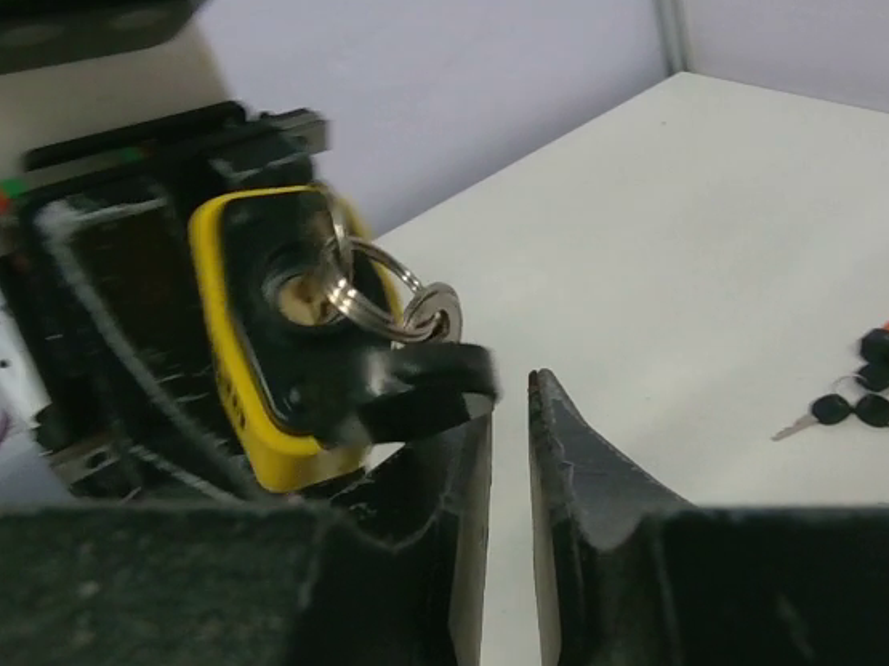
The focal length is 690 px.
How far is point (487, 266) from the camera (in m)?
0.702
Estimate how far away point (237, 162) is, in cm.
15.0
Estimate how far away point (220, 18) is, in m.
0.676
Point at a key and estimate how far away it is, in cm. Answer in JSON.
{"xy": [827, 412], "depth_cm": 44.2}
